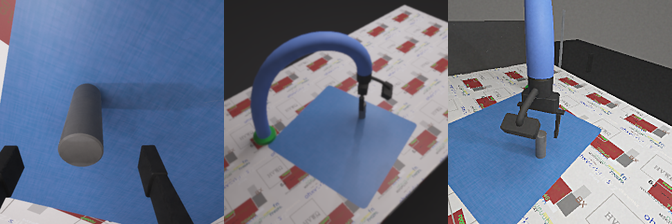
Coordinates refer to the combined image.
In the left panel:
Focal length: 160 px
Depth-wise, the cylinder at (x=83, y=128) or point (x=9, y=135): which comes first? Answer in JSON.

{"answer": "cylinder at (x=83, y=128)"}

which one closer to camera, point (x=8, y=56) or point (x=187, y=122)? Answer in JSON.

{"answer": "point (x=8, y=56)"}

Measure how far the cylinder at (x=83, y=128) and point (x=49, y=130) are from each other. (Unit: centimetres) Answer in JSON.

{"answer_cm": 11.3}

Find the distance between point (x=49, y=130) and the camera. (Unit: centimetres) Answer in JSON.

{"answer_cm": 19.8}

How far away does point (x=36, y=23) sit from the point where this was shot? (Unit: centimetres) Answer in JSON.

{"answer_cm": 13.6}

